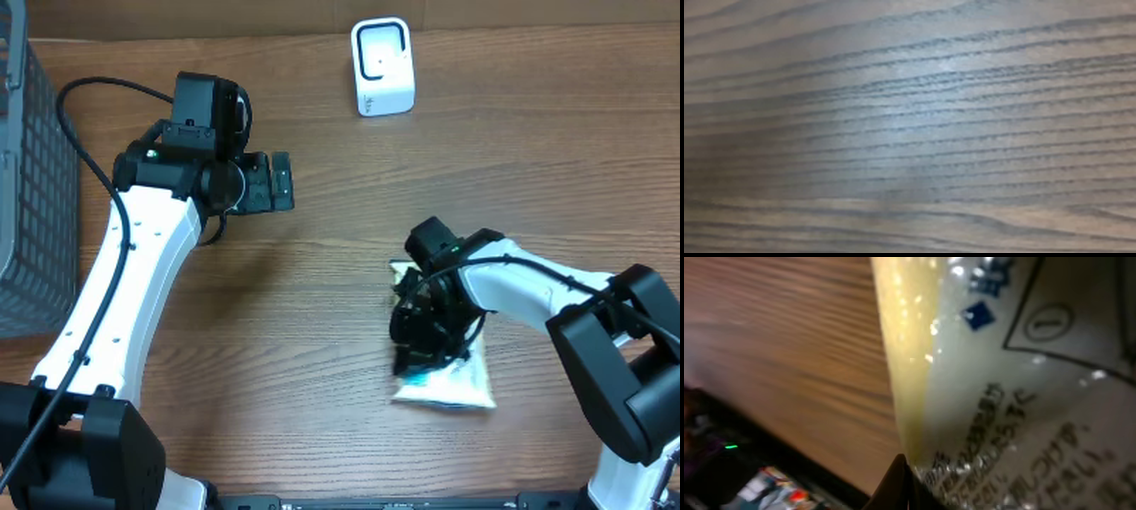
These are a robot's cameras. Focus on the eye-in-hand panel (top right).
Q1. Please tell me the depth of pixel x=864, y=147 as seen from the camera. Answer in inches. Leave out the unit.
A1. 10.1

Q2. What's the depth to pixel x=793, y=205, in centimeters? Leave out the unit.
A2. 25.0

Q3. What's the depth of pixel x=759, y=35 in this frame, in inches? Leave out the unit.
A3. 9.7

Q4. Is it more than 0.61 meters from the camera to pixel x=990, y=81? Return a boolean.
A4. False

